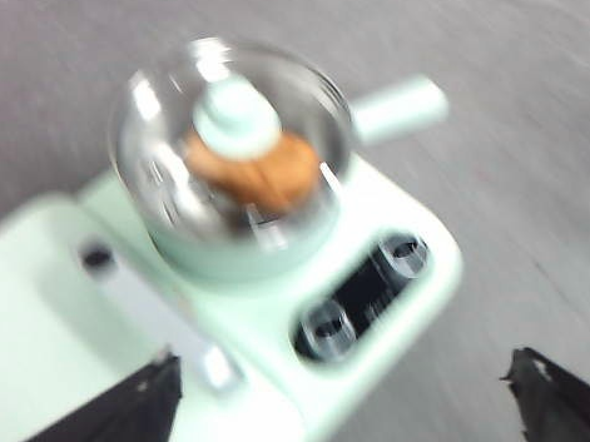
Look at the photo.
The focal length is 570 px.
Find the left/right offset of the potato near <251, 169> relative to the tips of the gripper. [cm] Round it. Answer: left by 6
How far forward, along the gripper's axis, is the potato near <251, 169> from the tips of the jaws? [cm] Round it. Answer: 24
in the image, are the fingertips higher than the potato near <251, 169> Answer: no
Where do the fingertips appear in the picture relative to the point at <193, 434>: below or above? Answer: above
